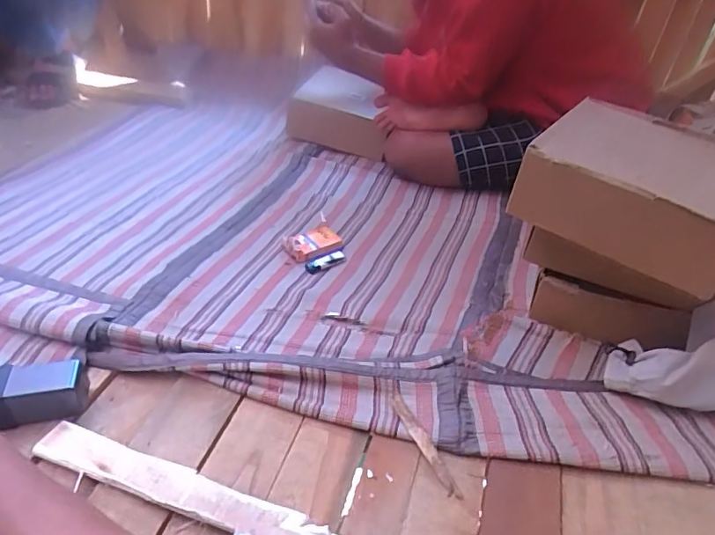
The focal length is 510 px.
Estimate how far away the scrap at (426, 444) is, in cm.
62.2
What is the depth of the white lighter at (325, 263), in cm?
90.6
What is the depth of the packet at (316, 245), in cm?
93.3
